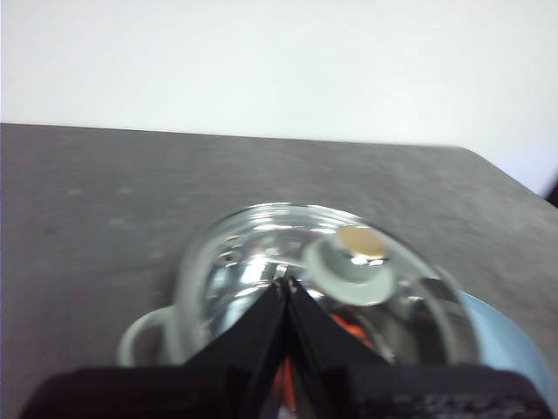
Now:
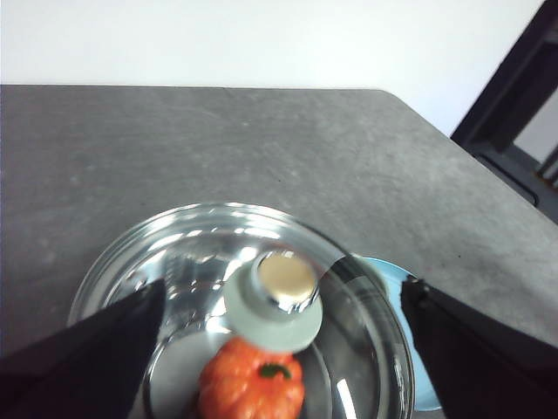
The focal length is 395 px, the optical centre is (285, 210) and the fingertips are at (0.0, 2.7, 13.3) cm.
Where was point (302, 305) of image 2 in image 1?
[373, 262]
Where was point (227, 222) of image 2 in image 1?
[308, 221]
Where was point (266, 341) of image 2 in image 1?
[340, 292]
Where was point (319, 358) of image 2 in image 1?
[378, 341]
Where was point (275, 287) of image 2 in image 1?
[351, 248]
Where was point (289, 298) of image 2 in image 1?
[363, 255]
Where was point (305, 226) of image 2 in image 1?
[379, 229]
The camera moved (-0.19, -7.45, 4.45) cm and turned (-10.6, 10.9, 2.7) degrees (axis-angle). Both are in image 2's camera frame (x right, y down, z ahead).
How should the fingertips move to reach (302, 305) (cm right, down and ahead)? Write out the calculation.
Match in image 1: (373, 262)
Lens distortion: small
With the camera's turn undone = (373, 262) rotated by (10.6, -10.9, -2.7) degrees = (297, 186)
Disparity in y = 186 − 305 = -119 px
Pixels from centre = 186 − 210 = -24 px
Depth = (focal length × move down − pixels from centre × move ahead) ÷ disparity = (395 × (-7.45) − (-24) × 4.45) ÷ (-119) = (-2942.75 − (-106.8)) ÷ (-119) = -2835.95 ÷ (-119) = 23.8 cm
Right of the camera = (x − centre x) × depth ÷ focal length = (302 − 285) × 23.8 ÷ 395 = 1.0 cm
Down from the camera = (y − centre y) × depth ÷ focal length = (305 − 210) × 23.8 ÷ 395 = 5.7 cm
Offset = (right, down, depth) − fingertips = (1.0, 5.7, 23.8) − (0.0, 2.7, 13.3) = (1.0, 3.0, 10.5) cm
Between the fingers? no
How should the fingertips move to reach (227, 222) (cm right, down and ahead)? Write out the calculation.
Match in image 1: (308, 221)
Lens distortion: small
With the camera's turn undone = (308, 221) rotated by (10.6, -10.9, -2.7) degrees = (231, 148)
Disparity in y = 148 − 222 = -74 px
Pixels from centre = 148 − 210 = -62 px
Depth = (focal length × move down − pixels from centre × move ahead) ÷ disparity = (395 × (-7.45) − (-62) × 4.45) ÷ (-74) = (-2942.75 − (-275.9)) ÷ (-74) = -2666.85 ÷ (-74) = 36.0 cm
Right of the camera = (x − centre x) × depth ÷ focal length = (227 − 285) × 36.0 ÷ 395 = -5.3 cm
Down from the camera = (y − centre y) × depth ÷ focal length = (222 − 210) × 36.0 ÷ 395 = 1.1 cm
Offset = (right, down, depth) − fingertips = (-5.3, 1.1, 36.0) − (0.0, 2.7, 13.3) = (-5.3, -1.6, 22.7) cm
Between the fingers? no
